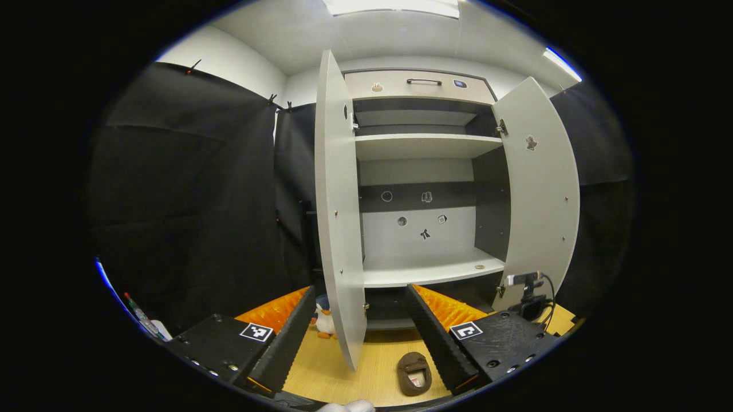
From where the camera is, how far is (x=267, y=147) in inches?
32.17

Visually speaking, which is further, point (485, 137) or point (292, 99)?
point (292, 99)

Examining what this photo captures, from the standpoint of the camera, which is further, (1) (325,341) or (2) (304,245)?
(2) (304,245)

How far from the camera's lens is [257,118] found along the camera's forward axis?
2.339 ft

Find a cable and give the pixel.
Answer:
[553, 294]

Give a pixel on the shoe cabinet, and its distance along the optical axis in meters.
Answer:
[421, 275], 0.496 meters

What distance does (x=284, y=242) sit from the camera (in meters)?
0.947

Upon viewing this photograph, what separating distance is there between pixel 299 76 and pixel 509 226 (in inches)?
65.56

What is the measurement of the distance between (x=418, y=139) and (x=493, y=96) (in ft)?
1.265

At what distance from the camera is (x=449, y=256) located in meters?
0.645

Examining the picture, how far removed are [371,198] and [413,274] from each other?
0.372 m

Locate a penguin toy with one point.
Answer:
(324,323)

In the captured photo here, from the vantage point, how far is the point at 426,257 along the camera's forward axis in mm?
677

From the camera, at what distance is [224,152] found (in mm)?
571

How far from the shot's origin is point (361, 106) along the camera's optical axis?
0.518 metres

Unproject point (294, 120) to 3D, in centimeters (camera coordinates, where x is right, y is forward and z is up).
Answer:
(-44.0, 96.7, 61.9)

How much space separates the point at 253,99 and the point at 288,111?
0.314 meters

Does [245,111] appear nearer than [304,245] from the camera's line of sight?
Yes

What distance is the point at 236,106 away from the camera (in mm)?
570

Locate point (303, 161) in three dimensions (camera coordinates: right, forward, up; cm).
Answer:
(-34.9, 97.6, 29.8)
